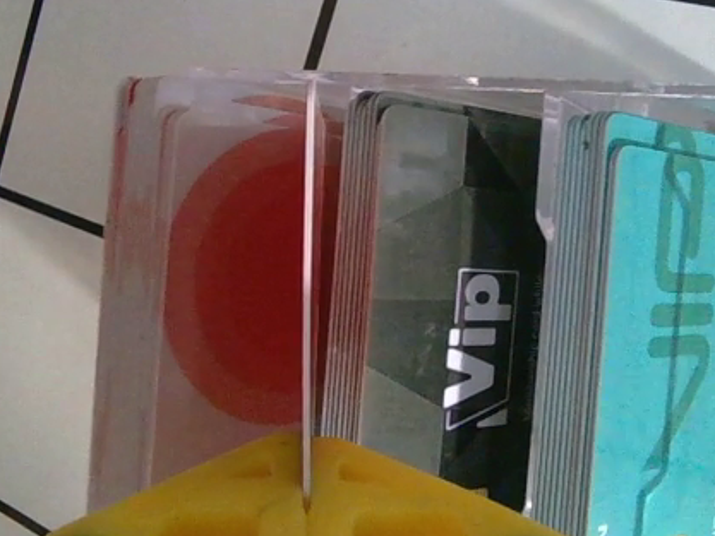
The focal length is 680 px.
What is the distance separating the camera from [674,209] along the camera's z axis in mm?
120

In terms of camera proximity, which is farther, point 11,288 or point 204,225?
point 11,288

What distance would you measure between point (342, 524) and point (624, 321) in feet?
0.22

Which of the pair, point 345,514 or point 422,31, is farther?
point 422,31

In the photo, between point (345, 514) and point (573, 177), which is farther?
point (573, 177)

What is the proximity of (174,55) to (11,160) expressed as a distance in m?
0.07

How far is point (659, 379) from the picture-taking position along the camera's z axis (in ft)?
0.39

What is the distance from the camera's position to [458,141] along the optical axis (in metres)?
0.12

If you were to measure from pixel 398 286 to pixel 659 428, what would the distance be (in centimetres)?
5.0

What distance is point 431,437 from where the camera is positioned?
119 mm

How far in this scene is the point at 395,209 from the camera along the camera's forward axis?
0.378ft

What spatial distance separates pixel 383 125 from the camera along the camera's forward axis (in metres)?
0.12

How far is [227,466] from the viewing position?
8.2 cm

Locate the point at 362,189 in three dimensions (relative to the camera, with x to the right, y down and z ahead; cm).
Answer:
(0.1, -1.3, 11.4)

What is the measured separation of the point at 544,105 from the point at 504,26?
58mm

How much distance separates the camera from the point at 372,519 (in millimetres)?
73

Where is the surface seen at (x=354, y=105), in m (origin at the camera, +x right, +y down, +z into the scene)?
(-0.001, -0.028, 0.116)

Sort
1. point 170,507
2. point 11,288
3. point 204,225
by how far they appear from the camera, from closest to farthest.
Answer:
point 170,507, point 204,225, point 11,288

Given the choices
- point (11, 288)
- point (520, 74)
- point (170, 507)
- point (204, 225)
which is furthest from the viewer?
point (11, 288)

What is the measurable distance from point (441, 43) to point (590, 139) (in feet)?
0.23

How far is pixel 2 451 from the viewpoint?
218 millimetres

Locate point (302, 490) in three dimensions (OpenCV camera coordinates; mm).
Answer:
(-6, 24, 76)

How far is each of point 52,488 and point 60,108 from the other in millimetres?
122
